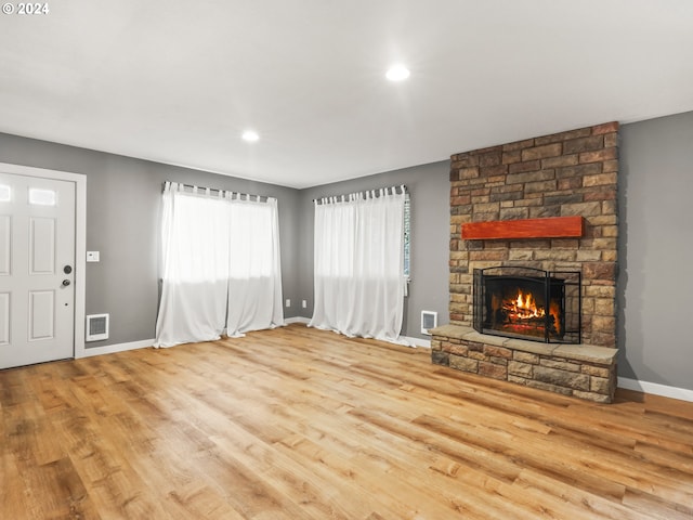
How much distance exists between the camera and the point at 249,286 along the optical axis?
595cm

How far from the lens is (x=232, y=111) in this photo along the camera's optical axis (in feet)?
10.6

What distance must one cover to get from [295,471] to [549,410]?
2.13m

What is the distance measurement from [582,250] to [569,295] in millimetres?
455

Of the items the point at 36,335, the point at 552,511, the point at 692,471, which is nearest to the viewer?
the point at 552,511

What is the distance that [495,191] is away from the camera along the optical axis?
419 centimetres

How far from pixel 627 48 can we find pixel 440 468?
109 inches

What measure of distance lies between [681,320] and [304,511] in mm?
3540

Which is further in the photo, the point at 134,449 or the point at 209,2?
the point at 134,449

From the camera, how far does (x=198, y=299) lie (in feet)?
17.5

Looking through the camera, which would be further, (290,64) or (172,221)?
(172,221)

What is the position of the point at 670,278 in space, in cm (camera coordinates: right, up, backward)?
(290, -17, -328)

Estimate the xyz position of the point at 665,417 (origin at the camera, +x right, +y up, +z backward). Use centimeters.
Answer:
(246, -121, -283)

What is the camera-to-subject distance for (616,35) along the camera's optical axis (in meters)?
2.12

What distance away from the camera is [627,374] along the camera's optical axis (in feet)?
11.3

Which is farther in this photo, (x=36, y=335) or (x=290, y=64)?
(x=36, y=335)

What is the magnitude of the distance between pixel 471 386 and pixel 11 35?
14.0ft

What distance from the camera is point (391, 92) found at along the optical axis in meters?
2.86

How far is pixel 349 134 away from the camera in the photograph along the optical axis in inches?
151

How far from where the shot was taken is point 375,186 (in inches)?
221

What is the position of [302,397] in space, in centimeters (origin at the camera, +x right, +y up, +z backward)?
(-38, -120, -321)

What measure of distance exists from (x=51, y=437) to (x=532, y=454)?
3136 millimetres

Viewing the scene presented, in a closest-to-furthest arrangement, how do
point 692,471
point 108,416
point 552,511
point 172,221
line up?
1. point 552,511
2. point 692,471
3. point 108,416
4. point 172,221
